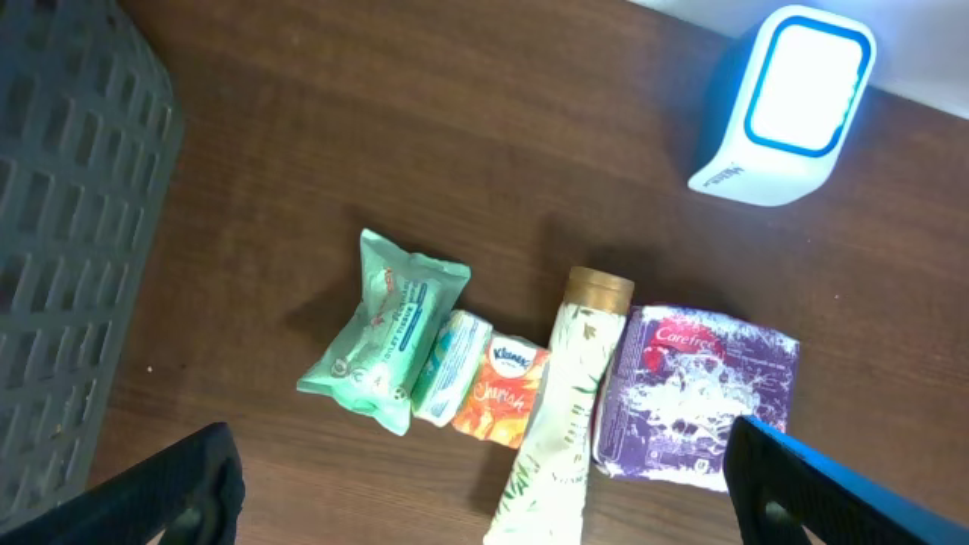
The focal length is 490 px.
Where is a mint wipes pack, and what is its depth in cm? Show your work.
Pixel: (365, 373)
Endpoints: (351, 409), (417, 255)
Span in the image = √((417 - 351)² + (409 - 255)²) = 168 px
Real span ≈ 11.5 cm
Distance from the camera = focal length × real span / span in the image = 490 × 11.5 / 168 = 33.5 cm
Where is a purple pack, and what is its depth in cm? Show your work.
Pixel: (701, 371)
Endpoints: (604, 385), (788, 415)
Span in the image = √((788 - 604)² + (415 - 385)²) = 186 px
Real span ≈ 13.2 cm
Distance from the camera = focal length × real span / span in the image = 490 × 13.2 / 186 = 34.8 cm
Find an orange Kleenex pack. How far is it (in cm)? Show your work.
Pixel: (495, 409)
Endpoints: (485, 438), (518, 338)
Span in the image = √((518 - 485)² + (438 - 338)²) = 105 px
Real span ≈ 7.4 cm
Distance from the camera = focal length × real span / span in the image = 490 × 7.4 / 105 = 34.5 cm
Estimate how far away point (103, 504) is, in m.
0.06
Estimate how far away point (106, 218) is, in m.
0.28
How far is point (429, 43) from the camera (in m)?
0.39
